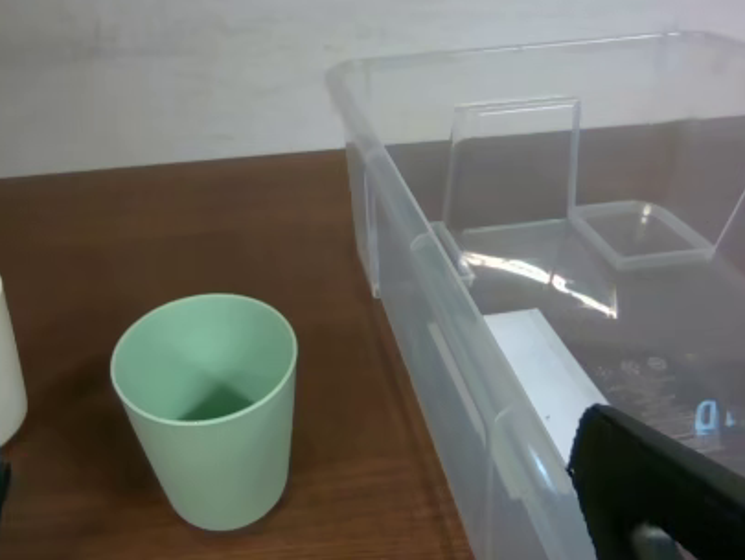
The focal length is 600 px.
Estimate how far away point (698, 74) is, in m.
0.407
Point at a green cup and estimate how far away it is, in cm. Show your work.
Location: (205, 358)
Edge pixels: (177, 301), (271, 507)
Span in pixels = sqrt((271 - 177)^2 + (507 - 301)^2) = 226 px
True span: about 10.1 cm
Distance = focal length * true span / span in pixels = 600 * 10.1 / 226 = 26.8 cm
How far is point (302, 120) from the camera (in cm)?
61.2
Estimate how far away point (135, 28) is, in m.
0.559
